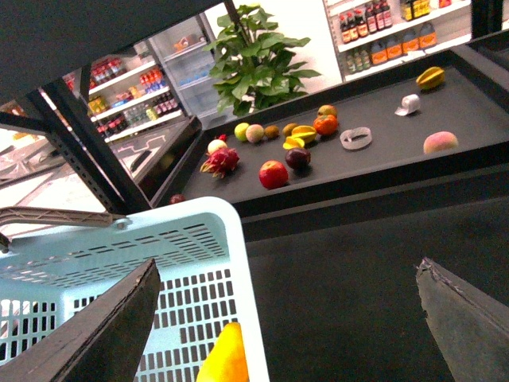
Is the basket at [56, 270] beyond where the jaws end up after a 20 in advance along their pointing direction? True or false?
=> False.
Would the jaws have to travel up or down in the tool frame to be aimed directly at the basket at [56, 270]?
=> Down.
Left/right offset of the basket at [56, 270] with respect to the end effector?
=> Left 11.1 in.
